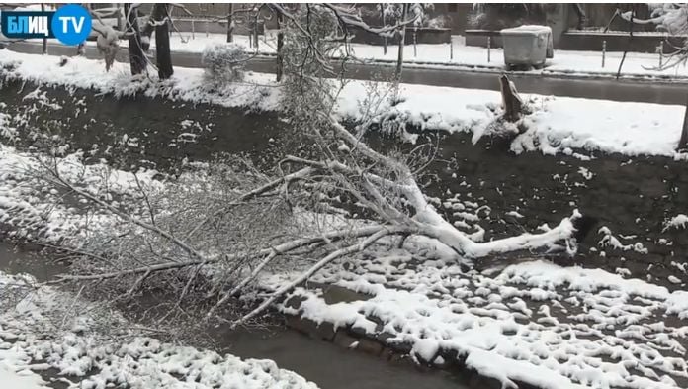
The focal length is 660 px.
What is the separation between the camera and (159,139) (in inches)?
614

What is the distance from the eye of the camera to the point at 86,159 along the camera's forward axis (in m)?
16.6

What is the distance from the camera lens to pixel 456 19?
92.3 feet

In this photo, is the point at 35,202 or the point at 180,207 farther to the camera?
the point at 35,202

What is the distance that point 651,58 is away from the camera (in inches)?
793

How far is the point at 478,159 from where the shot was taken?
11.2m

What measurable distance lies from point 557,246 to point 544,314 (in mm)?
1612

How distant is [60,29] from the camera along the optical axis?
1198cm

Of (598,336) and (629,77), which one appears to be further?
(629,77)

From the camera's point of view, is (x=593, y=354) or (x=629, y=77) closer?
(x=593, y=354)

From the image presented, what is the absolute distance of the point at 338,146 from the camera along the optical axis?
35.9 feet

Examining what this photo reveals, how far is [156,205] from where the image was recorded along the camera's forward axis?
9727 millimetres

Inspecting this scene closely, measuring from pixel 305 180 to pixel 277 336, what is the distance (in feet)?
8.37

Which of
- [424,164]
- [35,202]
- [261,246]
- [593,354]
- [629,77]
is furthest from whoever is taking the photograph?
[629,77]

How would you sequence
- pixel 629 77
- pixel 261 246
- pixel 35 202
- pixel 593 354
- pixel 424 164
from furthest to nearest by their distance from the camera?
pixel 629 77
pixel 35 202
pixel 424 164
pixel 261 246
pixel 593 354

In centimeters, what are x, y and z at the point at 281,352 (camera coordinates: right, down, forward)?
(-78, 196, 822)

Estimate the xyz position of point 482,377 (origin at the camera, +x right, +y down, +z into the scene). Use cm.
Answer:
(150, 197, 716)

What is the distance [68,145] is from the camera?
1717 centimetres

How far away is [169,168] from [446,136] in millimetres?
6719

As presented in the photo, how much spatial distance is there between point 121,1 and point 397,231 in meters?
8.88

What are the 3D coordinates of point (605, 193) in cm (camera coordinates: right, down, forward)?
(386, -1, 980)

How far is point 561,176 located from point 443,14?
1949 cm

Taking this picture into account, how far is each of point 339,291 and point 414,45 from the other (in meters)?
15.5
